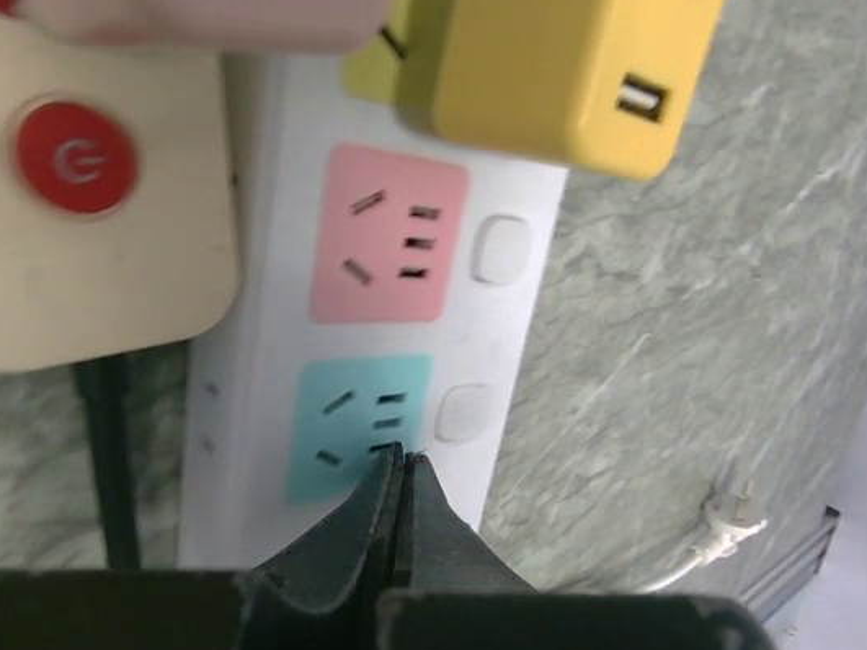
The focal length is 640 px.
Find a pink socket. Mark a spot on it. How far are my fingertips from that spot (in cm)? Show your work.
Where the fingertips would meet: pixel (406, 465), depth ~ 14.9 cm
Pink socket: pixel (389, 234), depth ~ 12.7 cm
Ahead = object depth - fingertip depth = 12.7 - 14.9 = -2.2 cm
Right of the fingertips ~ -0.3 cm
Down from the fingertips ~ -4.9 cm
Straight-line distance = sqrt(ahead**2 + right**2 + down**2) = sqrt((-2.2)**2 + (-0.3)**2 + (-4.9)**2) = 5.4 cm
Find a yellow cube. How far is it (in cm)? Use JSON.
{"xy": [557, 67], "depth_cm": 8.7}
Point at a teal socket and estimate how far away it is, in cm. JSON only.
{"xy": [356, 422], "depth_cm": 14.1}
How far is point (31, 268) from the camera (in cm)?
9.3
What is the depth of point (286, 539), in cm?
14.3
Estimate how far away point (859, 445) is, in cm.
55.5
